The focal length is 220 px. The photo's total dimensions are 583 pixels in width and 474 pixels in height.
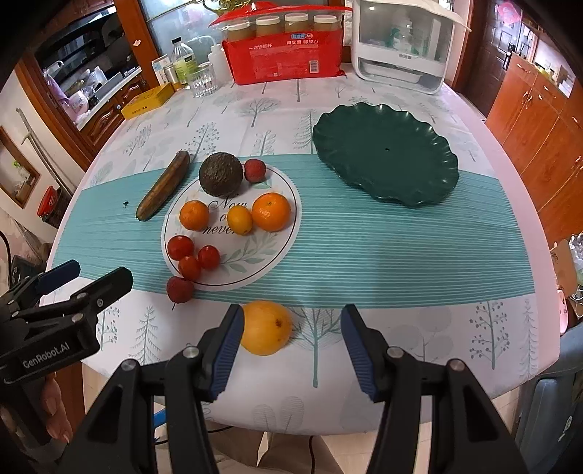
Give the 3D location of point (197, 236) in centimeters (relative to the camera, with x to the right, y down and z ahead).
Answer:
(-12.5, -1.9, 27.7)

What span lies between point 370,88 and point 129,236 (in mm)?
603

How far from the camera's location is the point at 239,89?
0.458 meters

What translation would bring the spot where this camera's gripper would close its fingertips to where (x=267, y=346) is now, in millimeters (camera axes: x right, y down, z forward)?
(-23, 47, 51)

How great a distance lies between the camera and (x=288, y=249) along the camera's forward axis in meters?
0.258

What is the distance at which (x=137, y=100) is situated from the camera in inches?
18.90

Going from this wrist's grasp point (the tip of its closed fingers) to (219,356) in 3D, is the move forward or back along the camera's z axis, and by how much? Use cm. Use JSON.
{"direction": "back", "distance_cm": 5.4}

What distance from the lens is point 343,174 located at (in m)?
0.268

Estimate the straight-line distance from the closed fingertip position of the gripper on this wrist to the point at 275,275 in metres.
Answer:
0.119

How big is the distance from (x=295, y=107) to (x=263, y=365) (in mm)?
447

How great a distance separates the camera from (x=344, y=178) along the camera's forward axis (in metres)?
0.264

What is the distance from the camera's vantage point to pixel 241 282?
24.6 cm

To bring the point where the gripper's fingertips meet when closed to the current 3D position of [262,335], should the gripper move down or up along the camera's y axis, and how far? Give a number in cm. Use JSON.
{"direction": "down", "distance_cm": 3.5}

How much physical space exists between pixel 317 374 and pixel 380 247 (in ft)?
0.521

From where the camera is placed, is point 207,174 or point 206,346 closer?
point 206,346

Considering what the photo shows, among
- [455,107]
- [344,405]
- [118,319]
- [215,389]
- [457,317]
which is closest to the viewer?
[215,389]

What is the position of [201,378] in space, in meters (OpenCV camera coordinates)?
(-0.032, 0.045, 0.065)

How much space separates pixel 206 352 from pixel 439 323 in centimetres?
24.2

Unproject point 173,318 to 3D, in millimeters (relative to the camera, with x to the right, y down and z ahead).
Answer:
(-143, 82, 233)

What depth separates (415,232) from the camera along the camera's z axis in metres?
0.252

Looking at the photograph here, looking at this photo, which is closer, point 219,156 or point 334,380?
point 334,380

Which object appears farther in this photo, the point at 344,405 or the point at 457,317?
the point at 457,317

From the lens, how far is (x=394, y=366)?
0.220 ft

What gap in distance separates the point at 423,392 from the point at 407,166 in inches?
12.36

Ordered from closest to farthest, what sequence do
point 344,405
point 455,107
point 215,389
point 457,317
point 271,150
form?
point 215,389 → point 344,405 → point 457,317 → point 271,150 → point 455,107

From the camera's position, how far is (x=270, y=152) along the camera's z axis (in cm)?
33.0

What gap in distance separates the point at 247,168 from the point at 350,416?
0.321 meters
